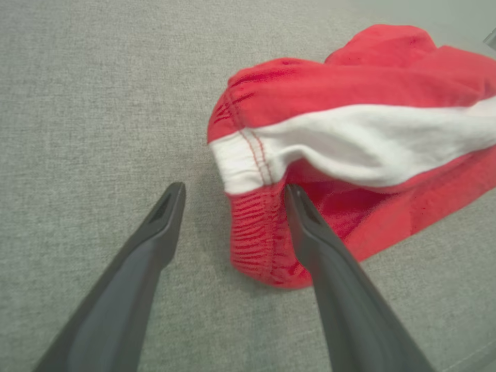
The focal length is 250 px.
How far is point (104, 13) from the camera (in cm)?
19.6
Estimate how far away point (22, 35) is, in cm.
16.2
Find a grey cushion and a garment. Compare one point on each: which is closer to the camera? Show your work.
Grey cushion: at (58, 91), depth ≈ 14.4 cm
Garment: at (329, 114), depth ≈ 8.9 cm
Depths: 8.9 < 14.4
Closer: garment
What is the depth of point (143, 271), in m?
0.070
